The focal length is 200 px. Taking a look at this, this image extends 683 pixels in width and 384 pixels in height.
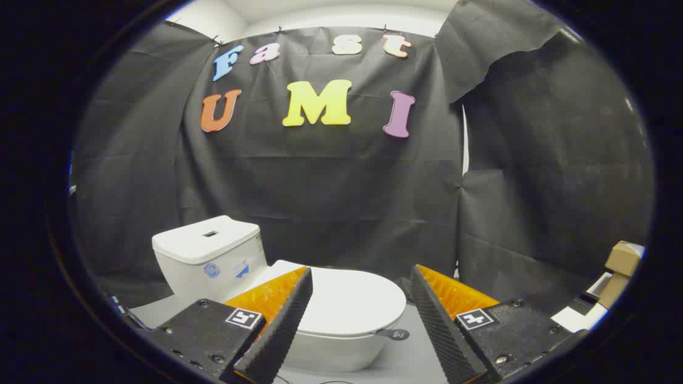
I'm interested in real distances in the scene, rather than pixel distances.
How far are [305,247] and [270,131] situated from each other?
0.811m

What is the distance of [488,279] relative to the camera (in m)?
0.594

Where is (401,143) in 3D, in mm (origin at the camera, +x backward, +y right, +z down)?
(-1019, 326, -311)

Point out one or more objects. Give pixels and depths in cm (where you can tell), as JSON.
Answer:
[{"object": "cistern", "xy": [209, 259], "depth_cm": 37.2}, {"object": "bowl", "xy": [329, 351]}]

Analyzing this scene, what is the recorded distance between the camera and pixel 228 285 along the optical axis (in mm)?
416

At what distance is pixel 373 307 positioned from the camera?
17.26 inches

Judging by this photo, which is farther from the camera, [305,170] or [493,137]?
[305,170]

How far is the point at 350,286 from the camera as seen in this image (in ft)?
1.796

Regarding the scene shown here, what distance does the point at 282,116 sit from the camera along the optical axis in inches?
40.56

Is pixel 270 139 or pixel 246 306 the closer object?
pixel 246 306

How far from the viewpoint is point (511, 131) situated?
49.4 centimetres

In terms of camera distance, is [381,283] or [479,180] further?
[479,180]

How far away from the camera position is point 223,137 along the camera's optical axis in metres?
1.057

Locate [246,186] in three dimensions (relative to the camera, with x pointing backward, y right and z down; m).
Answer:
(-1.118, -0.586, -0.038)

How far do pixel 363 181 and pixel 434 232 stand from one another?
514mm

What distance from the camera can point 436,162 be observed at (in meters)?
0.954

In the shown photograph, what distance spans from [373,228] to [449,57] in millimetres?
1259

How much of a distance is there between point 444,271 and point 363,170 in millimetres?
822
